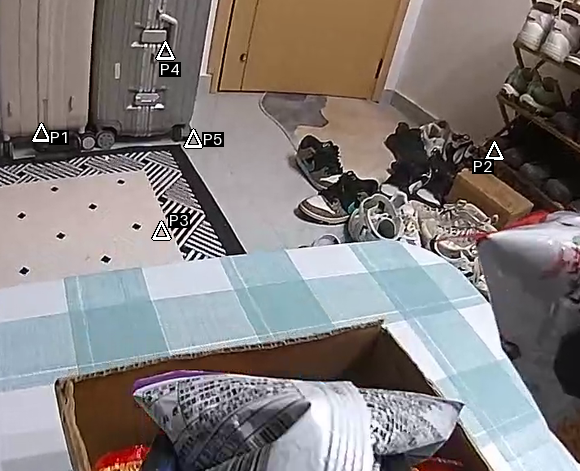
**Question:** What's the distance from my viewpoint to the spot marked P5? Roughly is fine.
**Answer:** 7 ft

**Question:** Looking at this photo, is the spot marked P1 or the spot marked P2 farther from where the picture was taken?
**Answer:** the spot marked P2

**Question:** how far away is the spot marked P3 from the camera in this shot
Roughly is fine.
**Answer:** 5 ft

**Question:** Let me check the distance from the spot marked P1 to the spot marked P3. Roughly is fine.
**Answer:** 2 ft

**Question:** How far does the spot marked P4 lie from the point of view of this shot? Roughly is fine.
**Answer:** 5 ft

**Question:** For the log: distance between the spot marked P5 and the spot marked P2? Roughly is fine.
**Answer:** 4 ft

